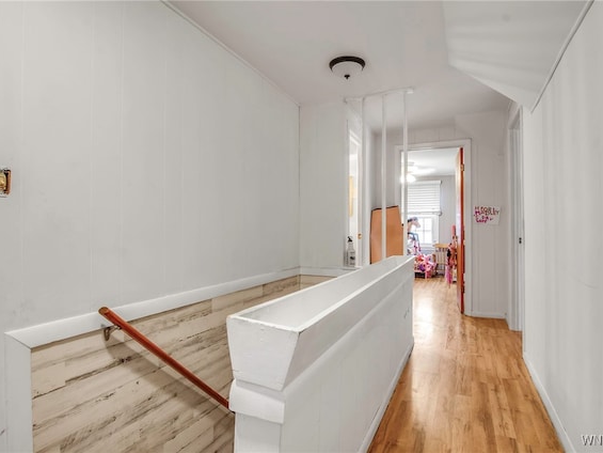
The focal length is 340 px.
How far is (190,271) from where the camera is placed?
2.01m

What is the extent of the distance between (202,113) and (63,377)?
5.06 ft

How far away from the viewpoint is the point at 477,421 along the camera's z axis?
2014mm

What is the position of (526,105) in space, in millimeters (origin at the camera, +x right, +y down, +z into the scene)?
(1531, -824, 2305)

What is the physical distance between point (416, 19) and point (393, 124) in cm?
227

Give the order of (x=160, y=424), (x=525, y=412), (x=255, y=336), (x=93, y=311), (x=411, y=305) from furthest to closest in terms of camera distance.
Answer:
(x=411, y=305), (x=525, y=412), (x=160, y=424), (x=93, y=311), (x=255, y=336)

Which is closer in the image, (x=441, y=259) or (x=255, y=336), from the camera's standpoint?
(x=255, y=336)

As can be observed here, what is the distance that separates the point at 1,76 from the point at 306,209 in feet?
8.34

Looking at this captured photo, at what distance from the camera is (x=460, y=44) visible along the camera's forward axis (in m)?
2.15

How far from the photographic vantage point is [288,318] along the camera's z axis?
4.30 ft

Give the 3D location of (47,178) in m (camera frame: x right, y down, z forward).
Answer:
(-1.00, -0.19, 1.34)

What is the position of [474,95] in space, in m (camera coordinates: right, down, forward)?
(1.69, -1.28, 3.31)

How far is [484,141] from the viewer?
4072mm

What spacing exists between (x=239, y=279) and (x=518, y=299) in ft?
10.2

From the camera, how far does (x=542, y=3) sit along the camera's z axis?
1.33 metres

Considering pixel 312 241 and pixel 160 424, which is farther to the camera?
pixel 312 241

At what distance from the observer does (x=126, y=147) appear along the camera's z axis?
65.0 inches

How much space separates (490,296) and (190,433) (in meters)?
3.69

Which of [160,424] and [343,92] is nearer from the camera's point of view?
[160,424]

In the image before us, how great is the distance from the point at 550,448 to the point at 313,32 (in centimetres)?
272

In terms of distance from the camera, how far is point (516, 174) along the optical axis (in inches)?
142

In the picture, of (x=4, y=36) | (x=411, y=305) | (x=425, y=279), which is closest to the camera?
(x=4, y=36)

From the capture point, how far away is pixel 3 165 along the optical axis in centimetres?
121
